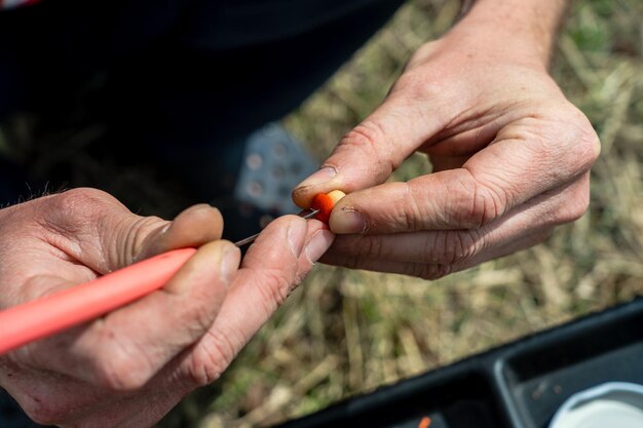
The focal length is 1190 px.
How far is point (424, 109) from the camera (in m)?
0.467
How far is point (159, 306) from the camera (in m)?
0.372
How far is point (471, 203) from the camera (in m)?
0.433
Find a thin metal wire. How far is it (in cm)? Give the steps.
Location: (255, 236)
Edge pixels: (235, 244), (318, 210)
Apparent size = √((318 − 235)² + (244 − 210)²) = 90 px
True size ≈ 3.2 cm
Depth = focal length × true size / apparent size = 1190 × 3.2 / 90 = 42.3 cm
